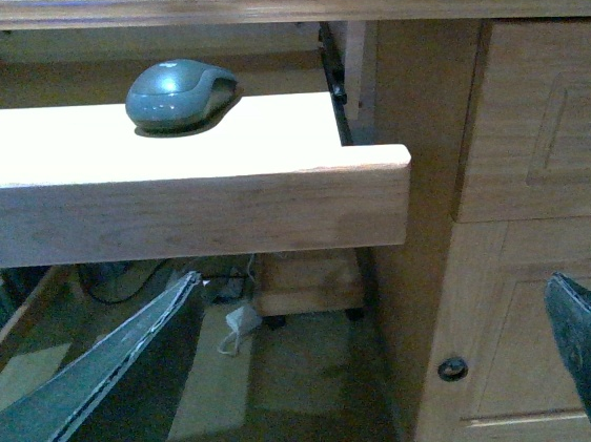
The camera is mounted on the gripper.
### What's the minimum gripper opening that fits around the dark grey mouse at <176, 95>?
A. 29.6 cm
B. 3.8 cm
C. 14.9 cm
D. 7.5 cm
D

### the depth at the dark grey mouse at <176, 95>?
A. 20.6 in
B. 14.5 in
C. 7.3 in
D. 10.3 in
D

